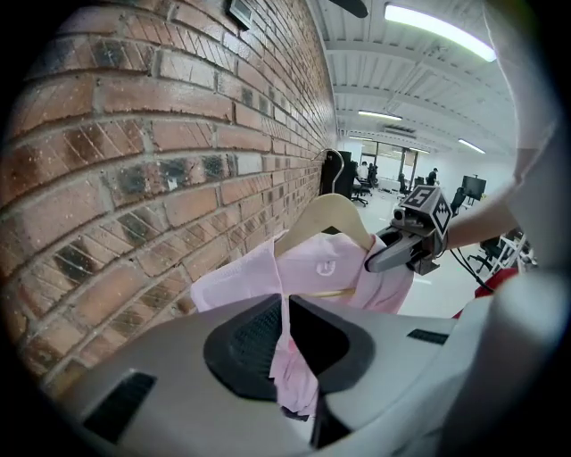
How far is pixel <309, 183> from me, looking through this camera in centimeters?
About 107.8 cm.
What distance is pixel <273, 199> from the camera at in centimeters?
About 51.9 cm.
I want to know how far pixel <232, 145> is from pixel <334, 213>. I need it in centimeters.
About 26.2 cm.
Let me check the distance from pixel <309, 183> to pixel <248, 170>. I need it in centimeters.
About 82.6 cm.
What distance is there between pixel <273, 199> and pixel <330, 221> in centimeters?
About 36.4 cm.
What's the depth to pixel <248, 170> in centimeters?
About 34.0 cm.
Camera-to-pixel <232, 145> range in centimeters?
About 26.5 cm.
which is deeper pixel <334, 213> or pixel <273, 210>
Pixel <273, 210>.
